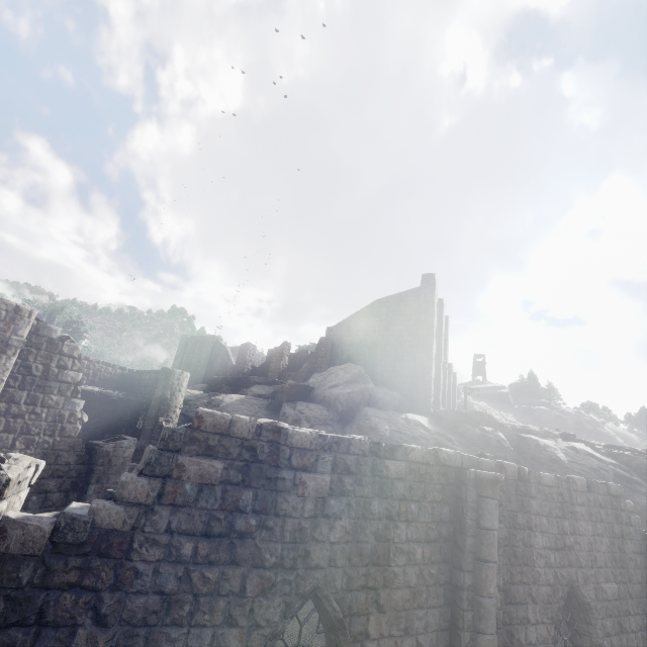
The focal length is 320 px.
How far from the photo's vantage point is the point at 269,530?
5.93 m

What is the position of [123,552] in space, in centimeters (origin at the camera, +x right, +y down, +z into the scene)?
(-307, 352, 497)

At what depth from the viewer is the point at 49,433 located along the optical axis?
38.4 feet

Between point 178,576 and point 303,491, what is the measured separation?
7.80ft

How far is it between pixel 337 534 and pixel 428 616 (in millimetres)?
2984

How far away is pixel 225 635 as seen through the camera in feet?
17.3

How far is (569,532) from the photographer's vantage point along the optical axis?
977 cm

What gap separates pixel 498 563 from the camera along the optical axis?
25.6ft

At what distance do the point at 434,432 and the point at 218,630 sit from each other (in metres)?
16.6

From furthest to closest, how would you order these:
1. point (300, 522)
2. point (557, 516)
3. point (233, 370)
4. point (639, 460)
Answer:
point (233, 370) > point (639, 460) > point (557, 516) > point (300, 522)

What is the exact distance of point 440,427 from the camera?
21.0m

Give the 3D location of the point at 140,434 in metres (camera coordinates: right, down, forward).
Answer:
(-11.64, 7.02, 20.52)

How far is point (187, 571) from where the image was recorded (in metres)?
5.26

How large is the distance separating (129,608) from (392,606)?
497 cm

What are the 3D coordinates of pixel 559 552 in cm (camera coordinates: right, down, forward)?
(685, 665, 939)

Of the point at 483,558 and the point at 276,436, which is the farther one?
the point at 483,558

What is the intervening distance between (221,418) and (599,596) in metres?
12.5

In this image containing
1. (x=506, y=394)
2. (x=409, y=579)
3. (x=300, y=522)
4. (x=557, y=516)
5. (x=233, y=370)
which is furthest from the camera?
(x=506, y=394)

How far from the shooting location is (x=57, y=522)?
185 inches

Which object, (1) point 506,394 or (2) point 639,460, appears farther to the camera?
(1) point 506,394

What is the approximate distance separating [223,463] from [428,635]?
232 inches

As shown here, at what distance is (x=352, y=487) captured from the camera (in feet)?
22.5

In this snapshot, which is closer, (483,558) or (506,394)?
(483,558)
